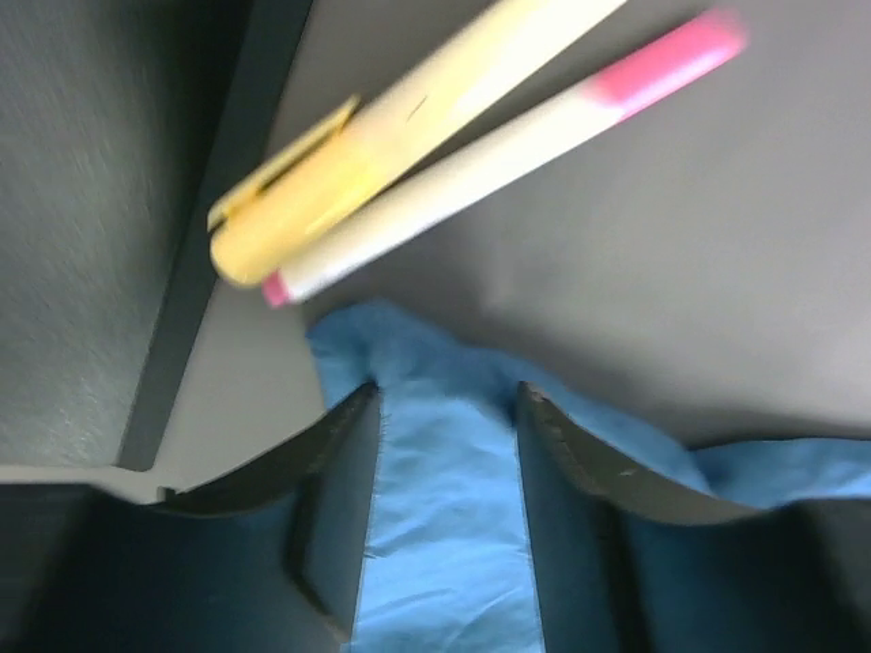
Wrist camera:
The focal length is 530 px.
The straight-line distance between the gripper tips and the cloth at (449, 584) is 12 cm.
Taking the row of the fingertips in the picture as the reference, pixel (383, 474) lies below it.
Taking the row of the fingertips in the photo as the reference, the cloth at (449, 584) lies below it.
